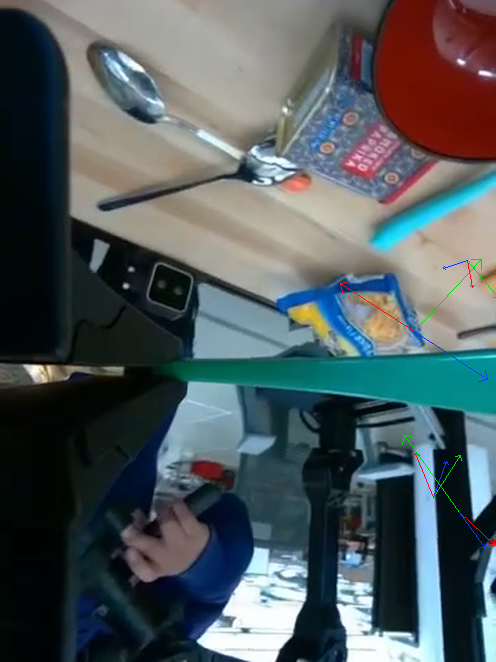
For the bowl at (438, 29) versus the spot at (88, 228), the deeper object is the spot at (88, 228).
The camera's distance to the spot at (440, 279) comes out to 42.7 cm.
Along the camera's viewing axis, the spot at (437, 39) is 19.2 cm out.
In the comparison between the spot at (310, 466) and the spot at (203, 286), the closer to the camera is the spot at (203, 286).
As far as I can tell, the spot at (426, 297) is 46.2 cm from the camera.
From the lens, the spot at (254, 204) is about 36.2 cm away.
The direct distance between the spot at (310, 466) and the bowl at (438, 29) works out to 71.0 cm.
